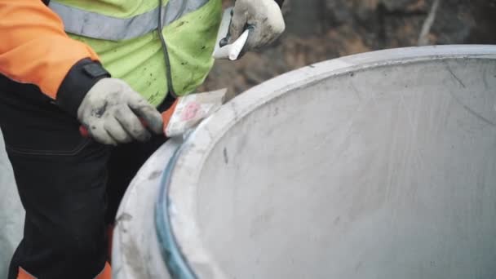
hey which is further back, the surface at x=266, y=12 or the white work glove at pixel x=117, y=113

surface at x=266, y=12

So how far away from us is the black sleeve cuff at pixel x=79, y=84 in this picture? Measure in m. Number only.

1.58

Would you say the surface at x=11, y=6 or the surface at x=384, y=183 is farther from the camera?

surface at x=384, y=183

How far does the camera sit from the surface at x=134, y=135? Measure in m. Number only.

1.61

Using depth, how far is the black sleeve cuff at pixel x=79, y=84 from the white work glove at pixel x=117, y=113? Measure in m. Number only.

0.08

